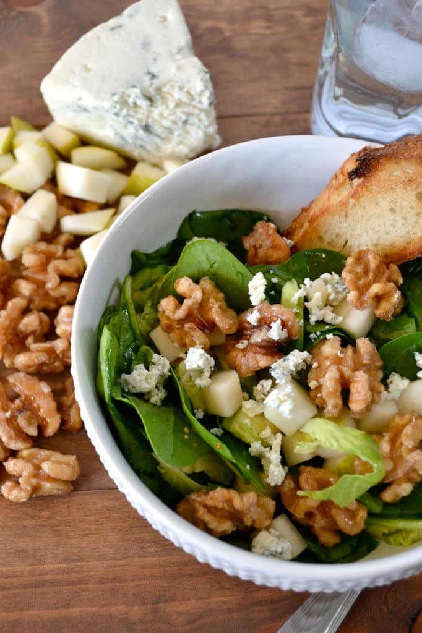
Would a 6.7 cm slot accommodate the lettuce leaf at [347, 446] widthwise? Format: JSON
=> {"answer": true}
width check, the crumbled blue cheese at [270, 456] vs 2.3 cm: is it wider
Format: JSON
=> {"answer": false}
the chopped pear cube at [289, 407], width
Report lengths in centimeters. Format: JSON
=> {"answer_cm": 1.9}
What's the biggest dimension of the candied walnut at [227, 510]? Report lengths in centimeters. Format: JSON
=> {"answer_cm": 3.5}
